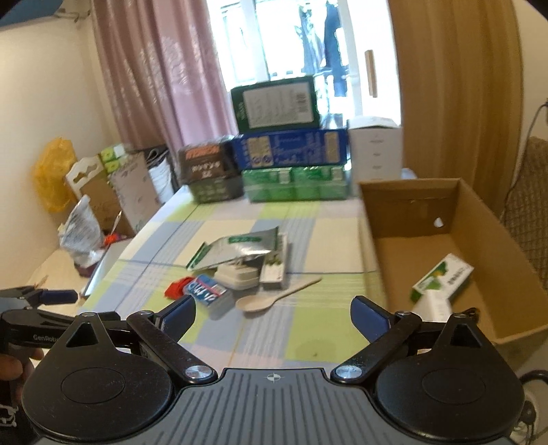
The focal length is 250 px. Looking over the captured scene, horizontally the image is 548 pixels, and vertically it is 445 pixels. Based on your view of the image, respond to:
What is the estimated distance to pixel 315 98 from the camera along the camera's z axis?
1.641 feet

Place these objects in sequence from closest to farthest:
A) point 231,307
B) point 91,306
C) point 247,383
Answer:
point 247,383
point 231,307
point 91,306

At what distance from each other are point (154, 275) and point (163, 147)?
55.52 inches

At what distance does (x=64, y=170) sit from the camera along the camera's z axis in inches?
46.03

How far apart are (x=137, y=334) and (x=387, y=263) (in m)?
0.443

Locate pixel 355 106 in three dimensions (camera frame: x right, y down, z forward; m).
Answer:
(0.550, -0.877, 1.499)

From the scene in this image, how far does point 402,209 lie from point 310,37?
192.8cm

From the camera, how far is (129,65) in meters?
1.369

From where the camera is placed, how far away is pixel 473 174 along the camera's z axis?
2.209 feet

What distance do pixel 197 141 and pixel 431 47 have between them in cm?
156.3

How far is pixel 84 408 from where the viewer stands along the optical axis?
3.4 cm

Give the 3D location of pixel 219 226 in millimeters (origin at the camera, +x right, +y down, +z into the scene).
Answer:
(-134, -27, 644)

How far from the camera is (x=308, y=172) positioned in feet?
1.994

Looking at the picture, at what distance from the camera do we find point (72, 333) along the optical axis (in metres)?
0.062

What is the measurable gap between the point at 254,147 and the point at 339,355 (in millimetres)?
500

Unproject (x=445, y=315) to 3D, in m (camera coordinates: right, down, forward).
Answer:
(0.166, 0.075, 0.198)

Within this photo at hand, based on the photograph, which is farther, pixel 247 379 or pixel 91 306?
pixel 91 306

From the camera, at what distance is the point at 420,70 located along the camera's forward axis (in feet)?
1.749

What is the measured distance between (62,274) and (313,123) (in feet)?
4.808

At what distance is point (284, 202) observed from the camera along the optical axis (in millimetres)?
675

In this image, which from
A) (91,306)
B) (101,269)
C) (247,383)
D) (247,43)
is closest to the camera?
(247,383)

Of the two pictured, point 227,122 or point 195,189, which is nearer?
point 195,189

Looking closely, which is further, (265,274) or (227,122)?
(227,122)
